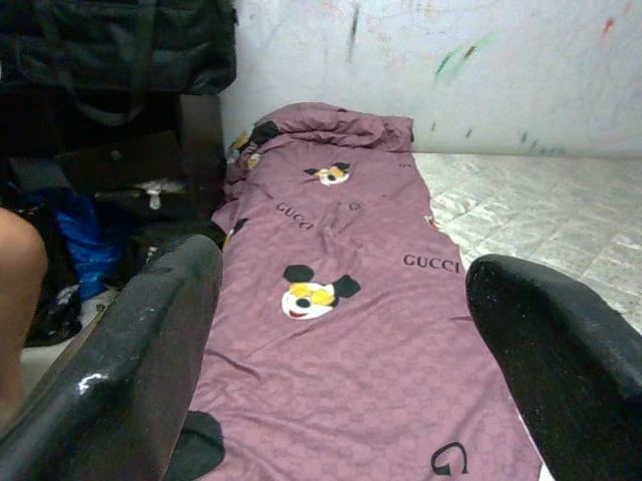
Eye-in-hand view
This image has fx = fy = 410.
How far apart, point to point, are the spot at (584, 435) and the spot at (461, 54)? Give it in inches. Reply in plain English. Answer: The direct distance between the spot at (584, 435) and the spot at (461, 54) works out to 52.2 in.
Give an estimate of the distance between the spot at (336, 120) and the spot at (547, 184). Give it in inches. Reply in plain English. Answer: Straight-line distance, the spot at (336, 120) to the spot at (547, 184): 24.4 in.
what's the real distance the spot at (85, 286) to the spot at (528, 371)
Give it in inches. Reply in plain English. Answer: The straight-line distance between the spot at (85, 286) and the spot at (528, 371) is 52.2 in.
